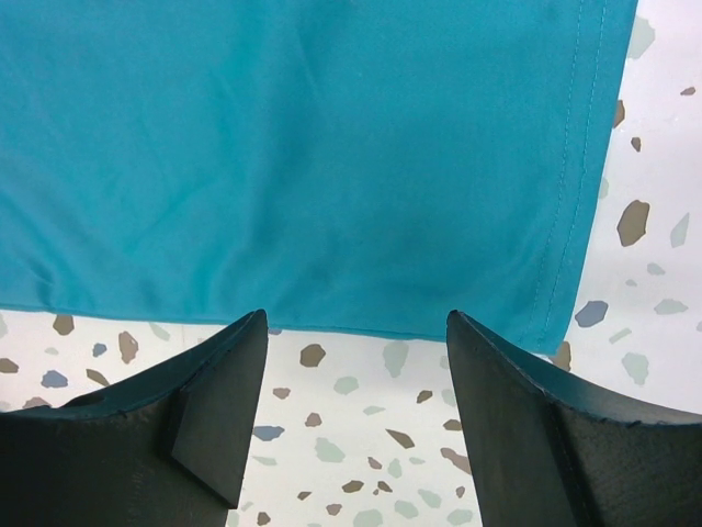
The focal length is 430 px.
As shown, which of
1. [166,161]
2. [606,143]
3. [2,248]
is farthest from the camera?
[2,248]

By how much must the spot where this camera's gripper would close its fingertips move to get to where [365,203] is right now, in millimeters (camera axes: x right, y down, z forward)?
(4, -49, 50)

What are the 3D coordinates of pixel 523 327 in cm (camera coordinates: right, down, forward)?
(8.0, 2.8, 21.1)

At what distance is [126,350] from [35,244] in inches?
2.90

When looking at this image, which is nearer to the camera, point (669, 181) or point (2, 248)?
point (669, 181)

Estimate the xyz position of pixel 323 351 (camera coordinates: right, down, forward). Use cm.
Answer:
(-2.0, 4.3, 23.0)

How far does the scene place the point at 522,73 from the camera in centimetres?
17.4

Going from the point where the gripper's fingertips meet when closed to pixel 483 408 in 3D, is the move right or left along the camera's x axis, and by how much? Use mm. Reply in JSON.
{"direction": "right", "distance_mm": 32}

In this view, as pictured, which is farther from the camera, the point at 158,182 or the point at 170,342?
the point at 170,342

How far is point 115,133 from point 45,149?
0.130 feet

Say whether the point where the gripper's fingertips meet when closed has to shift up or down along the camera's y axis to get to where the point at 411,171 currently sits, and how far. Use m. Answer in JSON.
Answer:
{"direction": "up", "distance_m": 0.062}

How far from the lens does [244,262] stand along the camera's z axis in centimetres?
21.5

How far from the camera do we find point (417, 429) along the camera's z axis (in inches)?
9.39

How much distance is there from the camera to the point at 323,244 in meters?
0.208

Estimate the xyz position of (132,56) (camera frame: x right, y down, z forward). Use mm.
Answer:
(-101, -94, 189)

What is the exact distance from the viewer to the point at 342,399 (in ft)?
0.780

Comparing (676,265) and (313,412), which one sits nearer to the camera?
(676,265)

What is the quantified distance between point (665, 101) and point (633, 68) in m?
0.019

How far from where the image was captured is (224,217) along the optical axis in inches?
8.20

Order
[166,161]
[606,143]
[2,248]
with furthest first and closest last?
[2,248], [166,161], [606,143]

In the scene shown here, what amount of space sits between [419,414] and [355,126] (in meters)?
0.153

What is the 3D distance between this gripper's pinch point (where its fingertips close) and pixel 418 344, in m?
0.081

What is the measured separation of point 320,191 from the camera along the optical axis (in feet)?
0.655

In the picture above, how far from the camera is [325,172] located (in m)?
0.197

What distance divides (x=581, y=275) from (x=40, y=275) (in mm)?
279

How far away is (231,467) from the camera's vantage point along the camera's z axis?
109mm

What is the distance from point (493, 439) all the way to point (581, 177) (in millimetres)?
133
